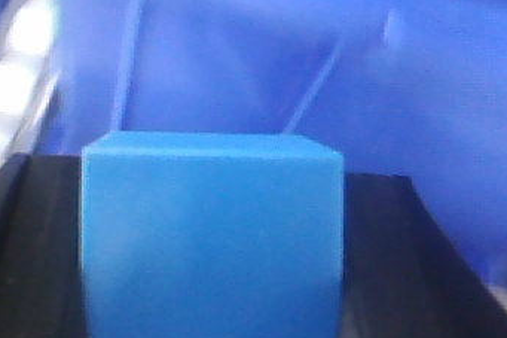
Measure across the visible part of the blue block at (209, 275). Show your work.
Actual span ≈ 3.3 cm
Endpoints: (83, 275), (339, 277)
Span in the image = √((339 - 83)² + (277 - 275)²) = 256 px
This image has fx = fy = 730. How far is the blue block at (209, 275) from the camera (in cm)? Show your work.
Depth = focal length × actual span / span in the image = 730 × 3.3 / 256 = 9.4 cm
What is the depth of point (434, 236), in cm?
10.3
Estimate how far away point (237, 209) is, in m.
0.10
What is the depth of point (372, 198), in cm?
11.0
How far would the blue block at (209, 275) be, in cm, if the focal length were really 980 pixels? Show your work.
Depth = focal length × actual span / span in the image = 980 × 3.3 / 256 = 12.6 cm
